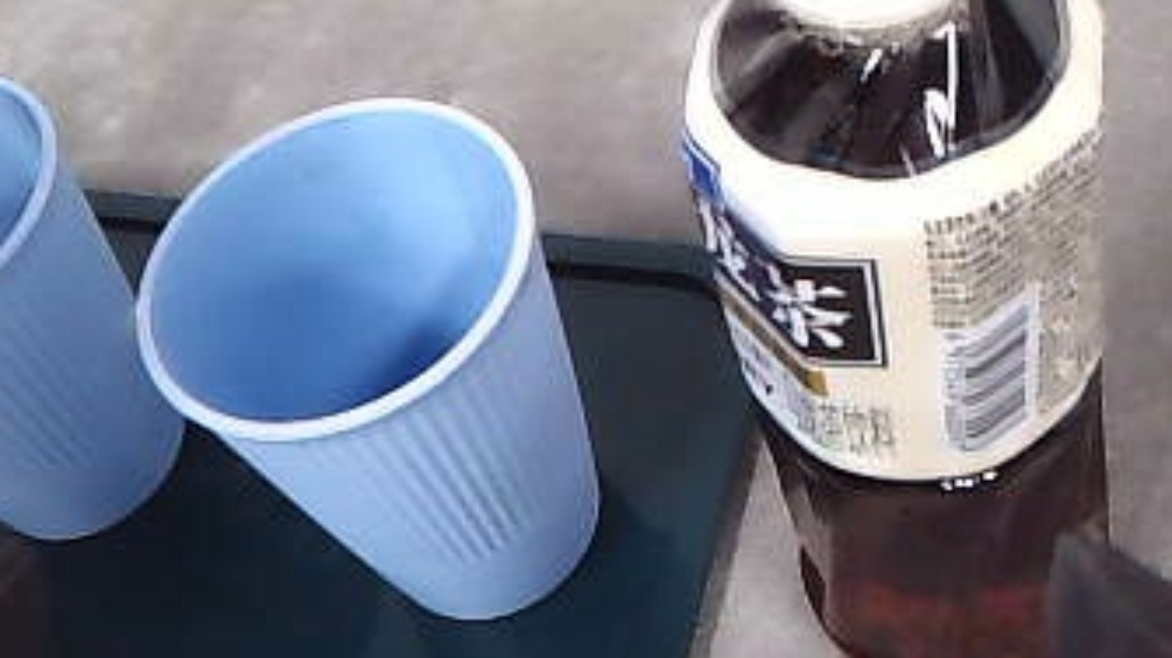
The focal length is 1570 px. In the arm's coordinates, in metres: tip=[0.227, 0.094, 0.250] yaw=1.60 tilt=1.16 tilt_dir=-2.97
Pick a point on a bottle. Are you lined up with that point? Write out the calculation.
Bottle: pixel (893, 96)
Where the gripper would land if lowered vertically: below the picture
Offset right in the picture ≈ 0.034 m
Offset up in the picture ≈ 0.093 m
Picture right, in the arm's axes = (cos(yaw), sin(yaw)) = (cos(1.60), sin(1.60)) = (-0.029, 1.000)
Picture up, in the arm's axes = (-sin(yaw), cos(yaw)) = (-1.000, -0.029)
Move = offset right × picture right + offset up × picture up = 0.034 × (-0.029, 1.000) + 0.093 × (-1.000, -0.029) = (-0.094, 0.031) m
New position = tip + move = (0.227, 0.094) + (-0.094, 0.031) = (0.133, 0.125) m
Distance to move = √((-0.094)² + 0.031²) = 0.099 m
Lined up (within 0.02 m)? 0.099 ≥ 0.02, so no
